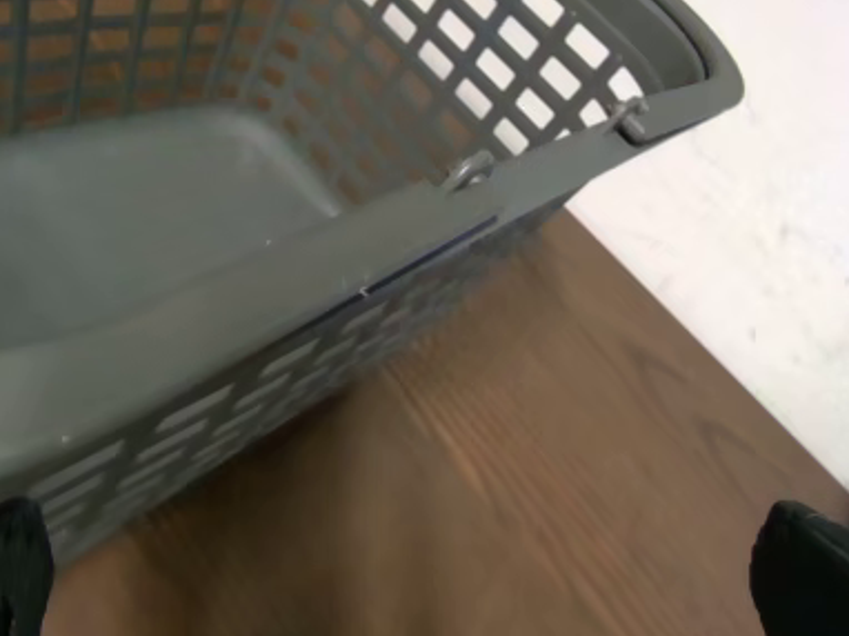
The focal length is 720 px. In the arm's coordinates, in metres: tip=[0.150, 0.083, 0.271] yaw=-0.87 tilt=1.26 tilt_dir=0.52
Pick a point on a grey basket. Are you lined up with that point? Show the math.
Grey basket: pixel (423, 21)
Going straight down, the gripper lands: below the picture
Gap right in the picture ≈ 0.064 m
Gap up in the picture ≈ 0.374 m
Picture right, in the arm's axes = (cos(yaw), sin(yaw)) = (cos(-0.87), sin(-0.87)) = (0.645, -0.764)
Picture up, in the arm's axes = (-sin(yaw), cos(yaw)) = (0.764, 0.645)
Move = gap right · picture right + gap up · picture up = 0.064 · (0.645, -0.764) + 0.374 · (0.764, 0.645) = (0.327, 0.192) m
New position = tip + move = (0.150, 0.083) + (0.327, 0.192) = (0.477, 0.275) m
Length of the move = √(0.327² + 0.192²) = 0.379 m
Lined up (within 0.02 m)? 0.379 ≥ 0.02, so no
